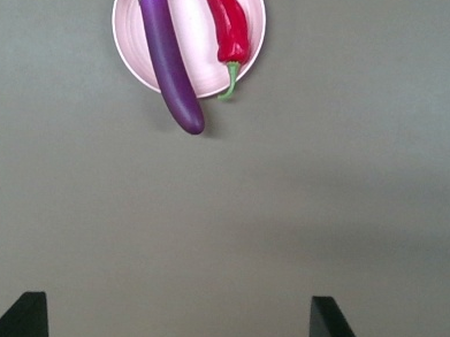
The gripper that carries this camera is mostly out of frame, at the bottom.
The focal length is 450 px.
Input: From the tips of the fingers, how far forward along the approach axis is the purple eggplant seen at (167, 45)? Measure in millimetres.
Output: 400 mm
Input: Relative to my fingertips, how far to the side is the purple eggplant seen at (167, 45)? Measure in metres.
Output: left by 0.039 m
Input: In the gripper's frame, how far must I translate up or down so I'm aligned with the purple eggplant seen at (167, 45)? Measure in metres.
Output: up by 0.161 m
